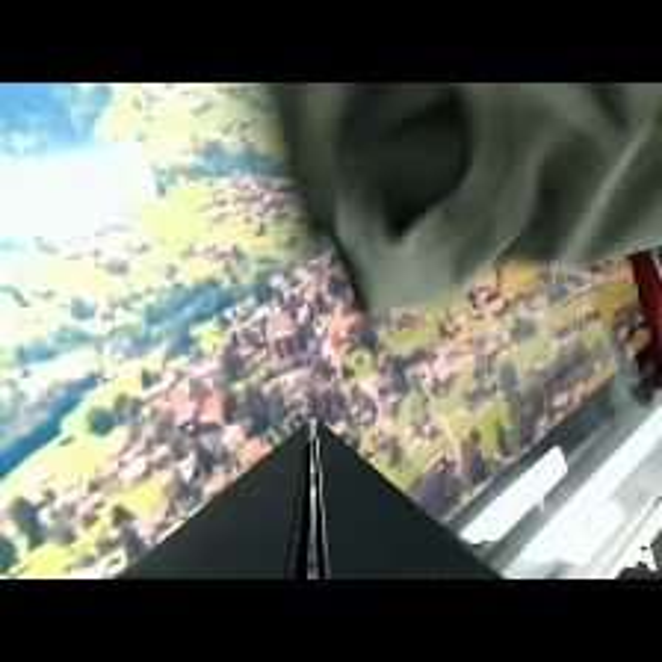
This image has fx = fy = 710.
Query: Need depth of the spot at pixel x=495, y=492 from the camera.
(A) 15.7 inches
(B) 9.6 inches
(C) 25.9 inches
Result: C
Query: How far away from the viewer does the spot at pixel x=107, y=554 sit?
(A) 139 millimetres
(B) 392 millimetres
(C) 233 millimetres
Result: B
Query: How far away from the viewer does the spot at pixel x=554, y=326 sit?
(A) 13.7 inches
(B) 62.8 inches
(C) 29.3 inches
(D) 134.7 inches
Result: C
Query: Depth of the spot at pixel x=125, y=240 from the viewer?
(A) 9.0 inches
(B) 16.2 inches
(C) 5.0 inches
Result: B
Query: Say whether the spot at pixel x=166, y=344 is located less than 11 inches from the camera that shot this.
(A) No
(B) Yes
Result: A
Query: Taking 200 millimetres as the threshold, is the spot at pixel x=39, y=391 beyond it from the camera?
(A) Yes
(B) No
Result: A
